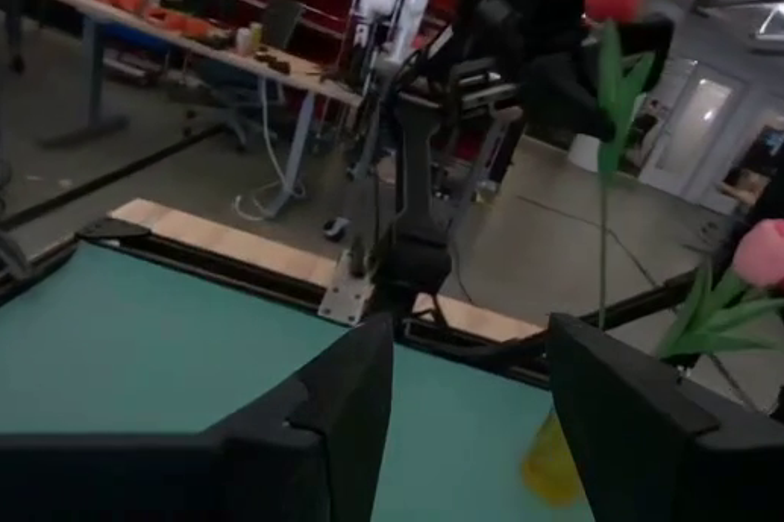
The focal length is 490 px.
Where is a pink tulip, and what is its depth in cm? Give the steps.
Location: (766, 254)
Opposite edges: (753, 283), (780, 219)
Span in the image = sqrt((780 - 753)^2 + (283 - 219)^2) = 69 px
Physical span ≈ 4.9 cm
Depth = focal length * physical span / span in the image = 490 * 4.9 / 69 = 34.8 cm
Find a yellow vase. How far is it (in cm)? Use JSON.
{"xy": [551, 475], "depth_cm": 47.9}
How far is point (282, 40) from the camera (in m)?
3.231
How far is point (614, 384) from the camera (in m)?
0.075
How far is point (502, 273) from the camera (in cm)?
315.2
